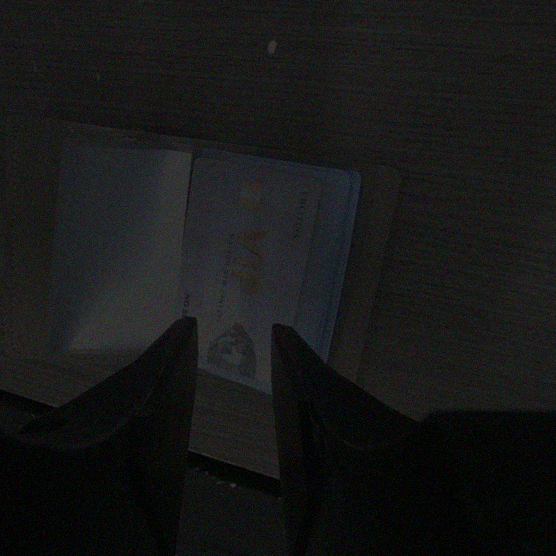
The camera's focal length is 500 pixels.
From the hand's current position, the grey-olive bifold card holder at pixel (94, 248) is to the left.
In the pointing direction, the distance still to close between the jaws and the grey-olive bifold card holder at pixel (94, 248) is 5.9 cm.
